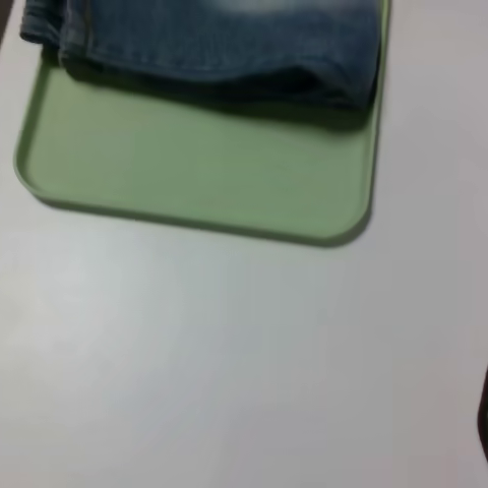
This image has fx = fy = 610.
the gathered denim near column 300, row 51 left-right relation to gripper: right
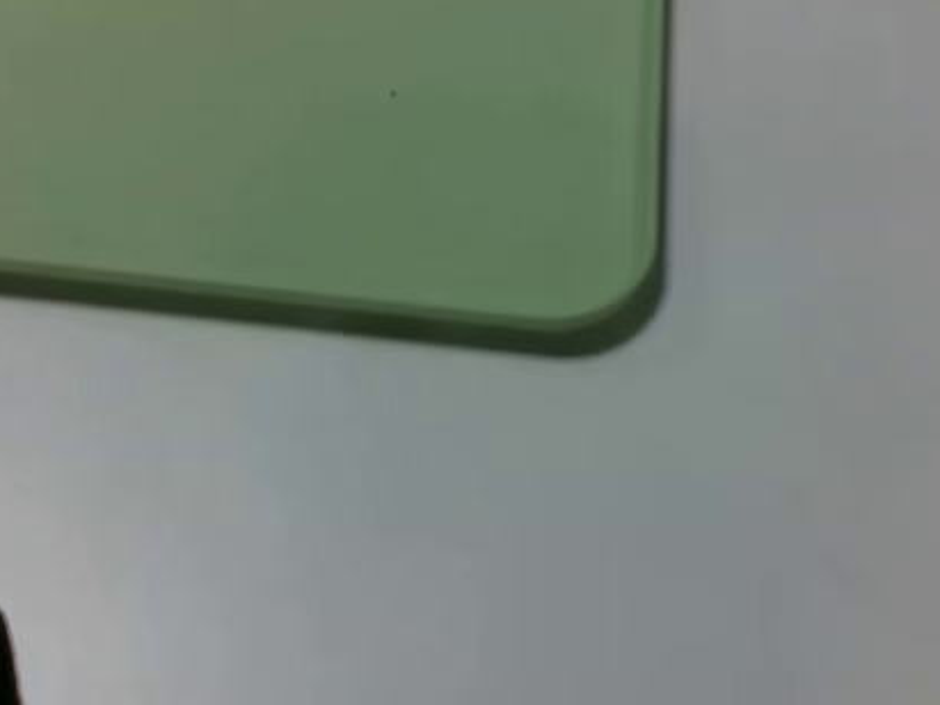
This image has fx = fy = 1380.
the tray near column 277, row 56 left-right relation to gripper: left
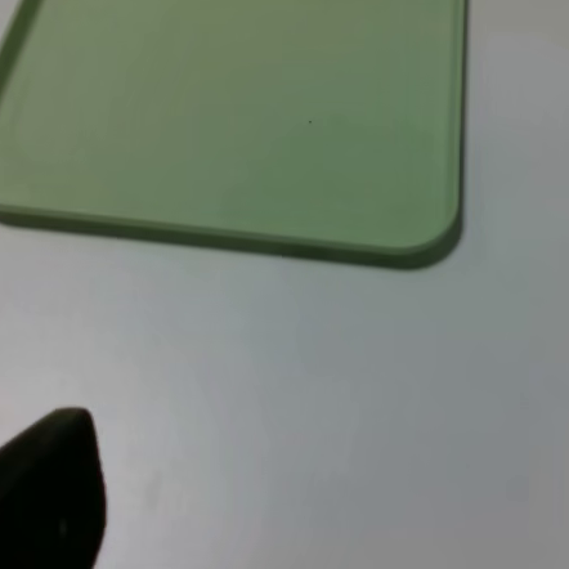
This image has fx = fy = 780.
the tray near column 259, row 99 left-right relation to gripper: left
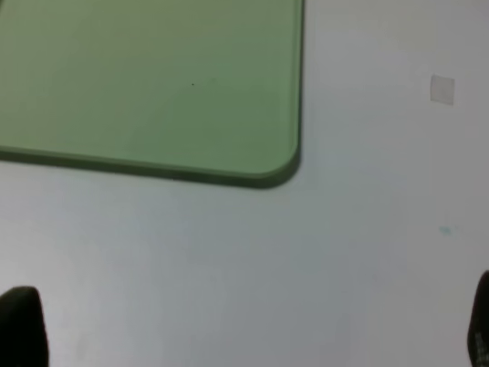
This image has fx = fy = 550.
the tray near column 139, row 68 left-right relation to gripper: left
